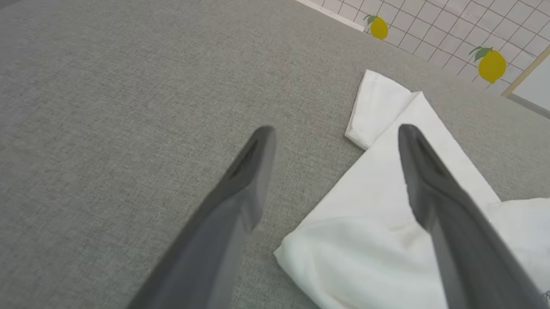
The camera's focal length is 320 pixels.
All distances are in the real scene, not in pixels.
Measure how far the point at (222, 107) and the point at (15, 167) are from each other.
11 cm
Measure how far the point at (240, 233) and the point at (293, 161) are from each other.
13 cm
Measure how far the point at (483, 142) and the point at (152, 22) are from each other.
32 cm
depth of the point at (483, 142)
27 cm
